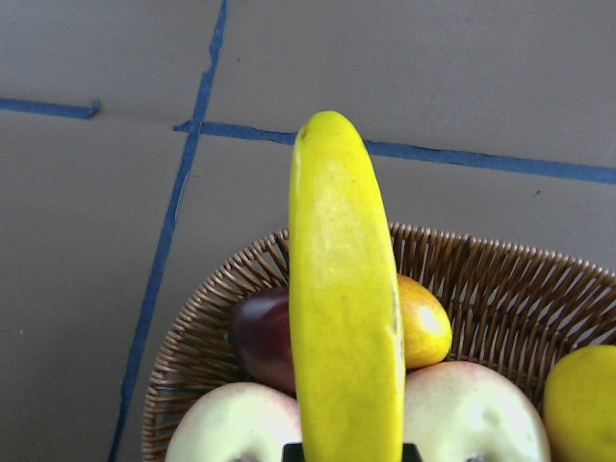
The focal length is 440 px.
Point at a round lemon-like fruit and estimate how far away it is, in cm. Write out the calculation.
Location: (426, 324)
Opposite edges: (422, 286), (430, 364)
Apparent span = sqrt((430 - 422)^2 + (364 - 286)^2) = 78 px
Actual span: about 4.1 cm
Distance from the camera = focal length * actual span / apparent span = 440 * 4.1 / 78 = 23.1 cm
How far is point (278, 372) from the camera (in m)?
0.23
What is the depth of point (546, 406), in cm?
21.6
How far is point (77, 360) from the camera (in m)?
0.32
